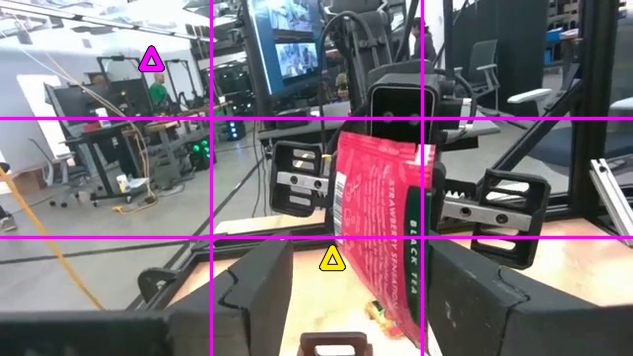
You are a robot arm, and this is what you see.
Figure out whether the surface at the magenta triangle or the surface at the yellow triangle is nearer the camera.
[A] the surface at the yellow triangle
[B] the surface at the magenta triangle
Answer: A
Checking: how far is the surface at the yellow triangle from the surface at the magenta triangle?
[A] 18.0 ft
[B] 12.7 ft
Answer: A
